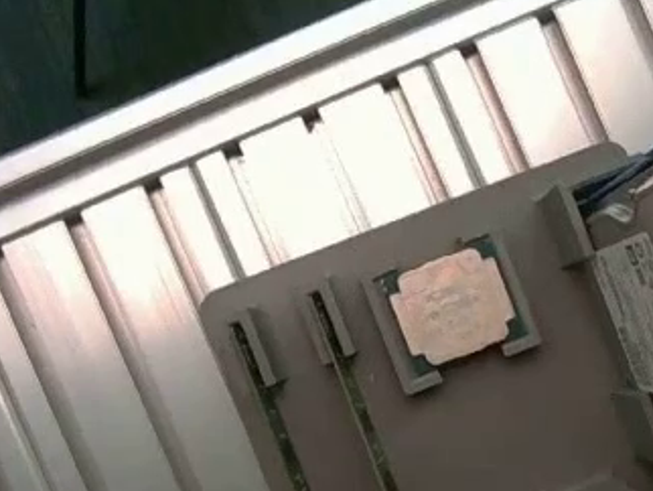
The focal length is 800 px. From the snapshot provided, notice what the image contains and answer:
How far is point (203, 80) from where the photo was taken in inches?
15.25

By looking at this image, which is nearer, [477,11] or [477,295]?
[477,295]

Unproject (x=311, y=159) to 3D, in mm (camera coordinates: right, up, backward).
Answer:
(-6, 39, -380)

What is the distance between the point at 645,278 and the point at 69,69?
114.8 centimetres

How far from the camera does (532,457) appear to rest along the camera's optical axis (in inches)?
13.64

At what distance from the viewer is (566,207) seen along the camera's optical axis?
323 millimetres

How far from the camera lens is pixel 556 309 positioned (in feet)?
1.161

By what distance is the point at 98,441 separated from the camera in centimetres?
36.8

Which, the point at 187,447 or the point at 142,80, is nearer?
the point at 187,447

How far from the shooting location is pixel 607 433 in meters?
0.346

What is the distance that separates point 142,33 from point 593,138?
1.017 metres

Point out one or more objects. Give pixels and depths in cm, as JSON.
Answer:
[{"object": "CPU", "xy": [453, 305], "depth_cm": 34.4}, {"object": "grey holder", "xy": [562, 457], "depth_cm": 34.6}]

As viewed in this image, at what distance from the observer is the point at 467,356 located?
35.3cm

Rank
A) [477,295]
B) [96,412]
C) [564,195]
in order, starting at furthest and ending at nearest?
[96,412] > [477,295] > [564,195]

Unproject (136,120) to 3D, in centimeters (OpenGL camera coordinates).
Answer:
(-8.6, 5.6, -38.6)

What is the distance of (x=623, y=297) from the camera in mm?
306

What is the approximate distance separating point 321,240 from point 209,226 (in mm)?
52

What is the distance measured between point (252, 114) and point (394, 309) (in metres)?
0.115
